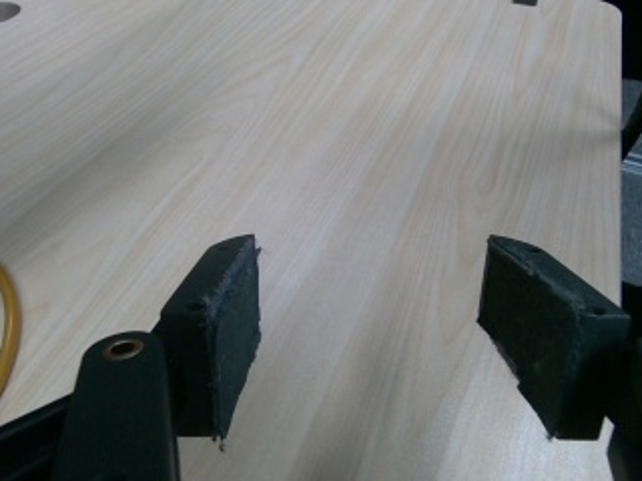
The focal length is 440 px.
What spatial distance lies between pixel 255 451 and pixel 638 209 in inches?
53.10

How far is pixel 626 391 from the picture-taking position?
0.067 meters

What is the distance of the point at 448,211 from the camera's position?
23.2cm

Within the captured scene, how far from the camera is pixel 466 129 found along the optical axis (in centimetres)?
27.8

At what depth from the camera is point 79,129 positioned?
0.282m

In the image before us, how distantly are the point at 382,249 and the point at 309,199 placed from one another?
0.051m

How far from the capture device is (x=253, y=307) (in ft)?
0.316

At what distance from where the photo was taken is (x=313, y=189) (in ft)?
0.800

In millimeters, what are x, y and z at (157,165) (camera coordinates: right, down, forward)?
(-96, -44, 259)

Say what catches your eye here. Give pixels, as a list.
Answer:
- yellow ring [9,301]

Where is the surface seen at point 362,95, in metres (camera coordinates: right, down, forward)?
(0.029, -0.102, 0.303)

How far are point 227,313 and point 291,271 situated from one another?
0.427 feet

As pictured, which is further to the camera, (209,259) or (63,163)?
(63,163)

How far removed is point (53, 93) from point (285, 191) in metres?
0.196

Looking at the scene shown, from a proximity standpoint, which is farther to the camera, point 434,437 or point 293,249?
point 293,249

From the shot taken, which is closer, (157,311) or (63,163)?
(157,311)

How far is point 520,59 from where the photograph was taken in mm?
333

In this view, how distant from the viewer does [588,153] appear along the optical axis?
26.1 cm
